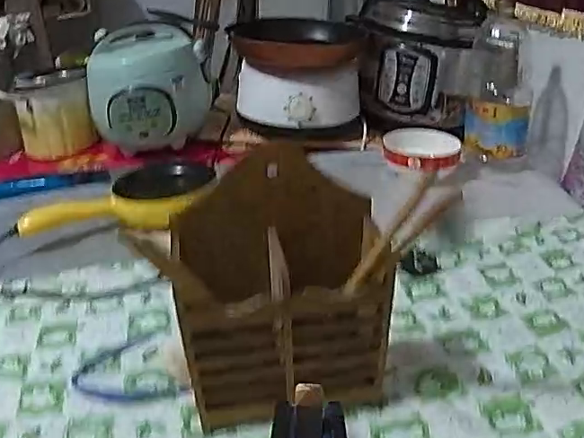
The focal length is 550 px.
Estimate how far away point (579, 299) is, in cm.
53.6
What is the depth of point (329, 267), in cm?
40.9
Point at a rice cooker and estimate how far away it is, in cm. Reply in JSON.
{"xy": [423, 27], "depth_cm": 89.3}
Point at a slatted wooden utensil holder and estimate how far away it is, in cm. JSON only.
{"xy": [273, 241], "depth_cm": 38.0}
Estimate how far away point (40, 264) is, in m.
0.622
